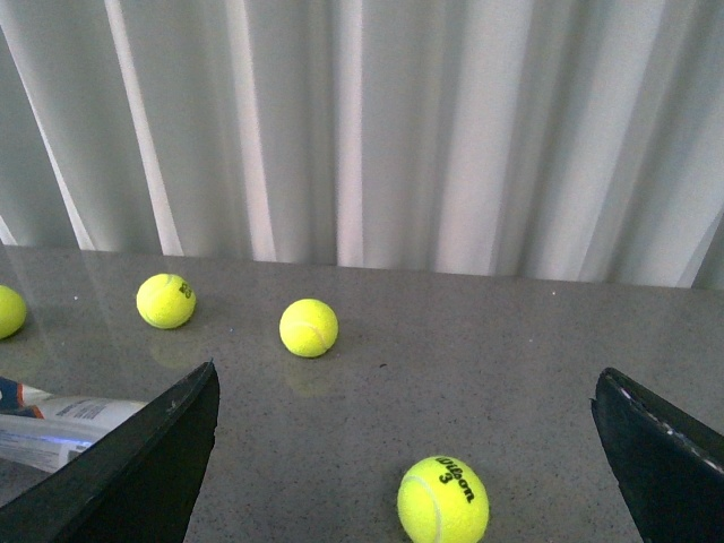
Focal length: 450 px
Operator: How would you describe where the lettered tennis ball located at (444, 508) is, relative to the fingers, on all three gripper axes, in centimetres?
Robot: 4.7 to the right, 21.9 down and 10.9 forward
